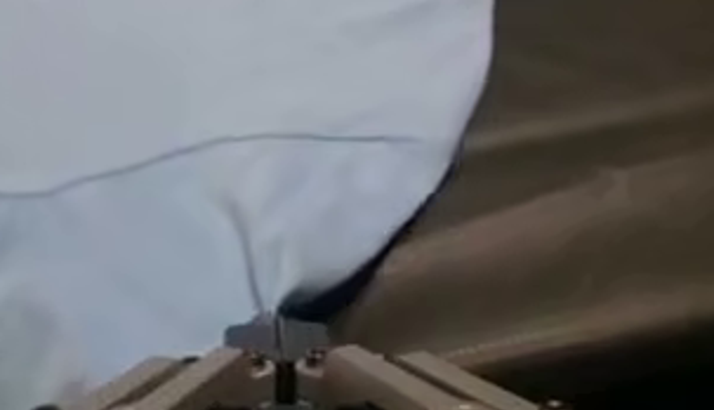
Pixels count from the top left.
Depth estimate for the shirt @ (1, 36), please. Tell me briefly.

The shirt @ (1, 36) sits about 34.9 cm away.

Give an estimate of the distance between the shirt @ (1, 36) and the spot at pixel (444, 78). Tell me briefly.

The distance is about 20.9 cm.

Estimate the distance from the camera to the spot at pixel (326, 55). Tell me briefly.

About 33.3 cm from the camera.

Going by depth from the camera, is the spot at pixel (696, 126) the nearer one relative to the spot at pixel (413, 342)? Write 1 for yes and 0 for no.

0

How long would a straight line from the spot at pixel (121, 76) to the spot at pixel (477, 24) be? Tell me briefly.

Roughly 15.6 cm in a straight line.

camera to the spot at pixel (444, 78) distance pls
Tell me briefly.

32.1 cm.

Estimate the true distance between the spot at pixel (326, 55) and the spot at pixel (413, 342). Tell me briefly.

Around 13.6 cm.

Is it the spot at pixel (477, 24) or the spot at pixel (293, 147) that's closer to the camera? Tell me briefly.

The spot at pixel (293, 147) is closer to the camera.

